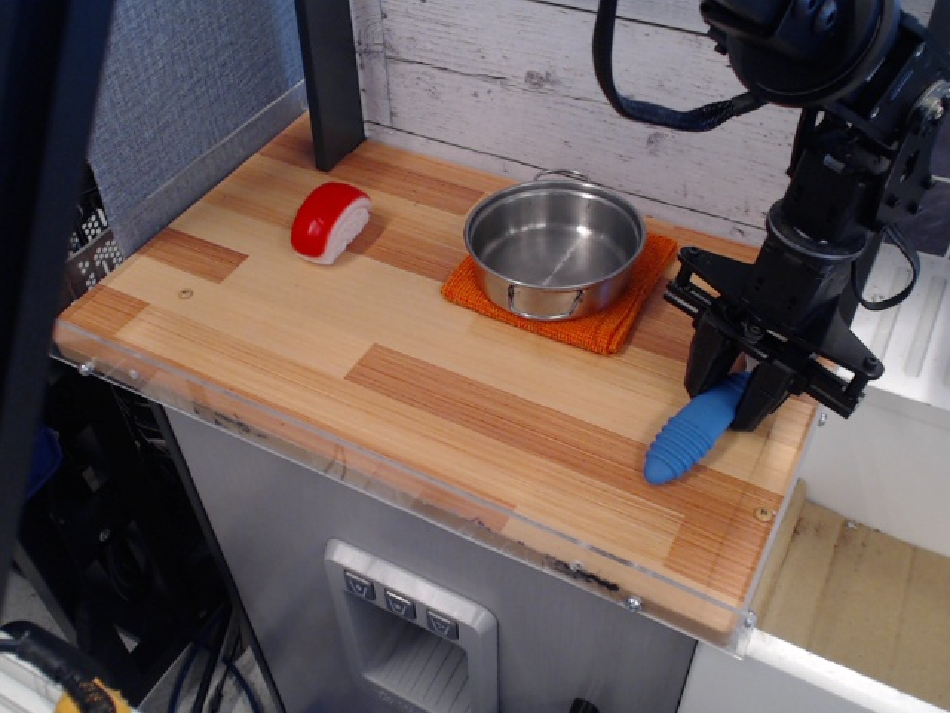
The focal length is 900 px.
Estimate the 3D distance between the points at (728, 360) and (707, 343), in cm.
2.9
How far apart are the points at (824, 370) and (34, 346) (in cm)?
34.9
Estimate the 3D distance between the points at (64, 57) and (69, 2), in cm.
0.7
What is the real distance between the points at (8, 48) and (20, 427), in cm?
6.0
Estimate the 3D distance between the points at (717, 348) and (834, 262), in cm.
7.5
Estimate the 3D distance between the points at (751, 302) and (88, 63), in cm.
32.9
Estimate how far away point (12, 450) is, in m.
0.15
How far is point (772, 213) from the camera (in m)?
0.38
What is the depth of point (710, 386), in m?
0.45
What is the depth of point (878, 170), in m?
0.34
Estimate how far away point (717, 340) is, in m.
0.42
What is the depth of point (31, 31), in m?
0.12
